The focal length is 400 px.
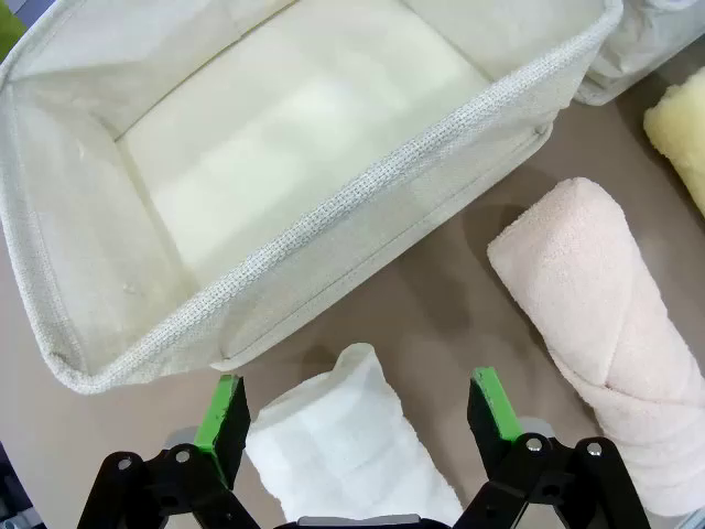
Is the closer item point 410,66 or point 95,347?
point 95,347

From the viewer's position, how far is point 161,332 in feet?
0.391

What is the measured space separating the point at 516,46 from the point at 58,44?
277 millimetres

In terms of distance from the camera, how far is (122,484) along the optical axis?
0.246 feet

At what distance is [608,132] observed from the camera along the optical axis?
9.18 inches

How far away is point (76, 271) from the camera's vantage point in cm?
16.0

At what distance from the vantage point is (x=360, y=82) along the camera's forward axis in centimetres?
25.7

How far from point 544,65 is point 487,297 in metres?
0.150

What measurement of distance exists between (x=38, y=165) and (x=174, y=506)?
19.6cm

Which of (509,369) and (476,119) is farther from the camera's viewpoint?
(509,369)

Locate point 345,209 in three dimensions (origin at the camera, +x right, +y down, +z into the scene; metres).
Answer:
(-0.002, -0.018, 0.118)

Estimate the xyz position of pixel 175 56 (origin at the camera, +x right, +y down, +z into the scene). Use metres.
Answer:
(-0.127, -0.155, 0.239)

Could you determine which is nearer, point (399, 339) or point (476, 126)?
point (476, 126)

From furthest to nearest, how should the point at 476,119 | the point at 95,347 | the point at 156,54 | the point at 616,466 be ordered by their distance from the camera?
the point at 156,54 → the point at 95,347 → the point at 476,119 → the point at 616,466

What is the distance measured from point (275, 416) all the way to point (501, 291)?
5.96 inches

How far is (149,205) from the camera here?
0.266 meters

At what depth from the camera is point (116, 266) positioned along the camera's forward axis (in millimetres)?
188

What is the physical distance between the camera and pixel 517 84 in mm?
114

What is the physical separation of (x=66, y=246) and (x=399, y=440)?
0.189 m

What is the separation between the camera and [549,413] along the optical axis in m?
0.222

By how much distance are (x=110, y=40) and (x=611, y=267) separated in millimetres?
316

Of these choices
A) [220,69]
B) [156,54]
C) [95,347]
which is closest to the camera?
[95,347]

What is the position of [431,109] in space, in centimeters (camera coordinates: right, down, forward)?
(5.3, -10.8, 24.8)
